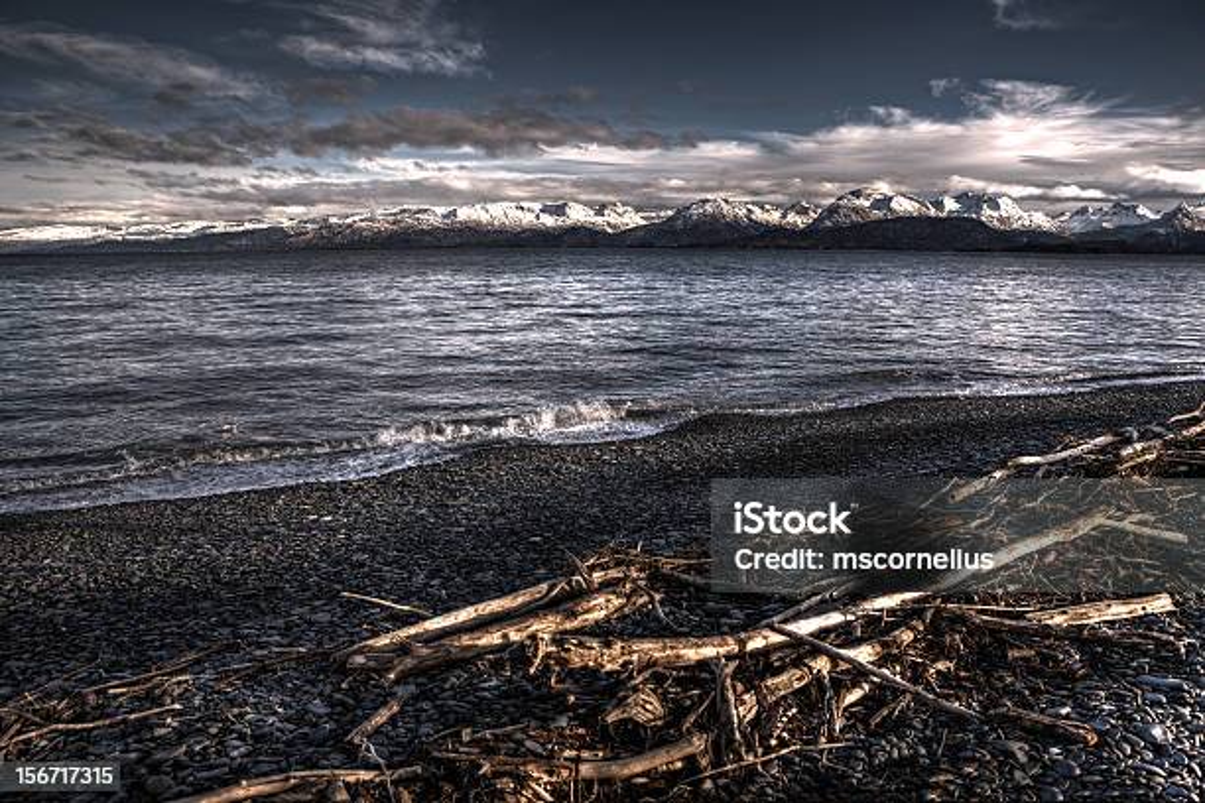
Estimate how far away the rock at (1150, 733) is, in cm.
748.8
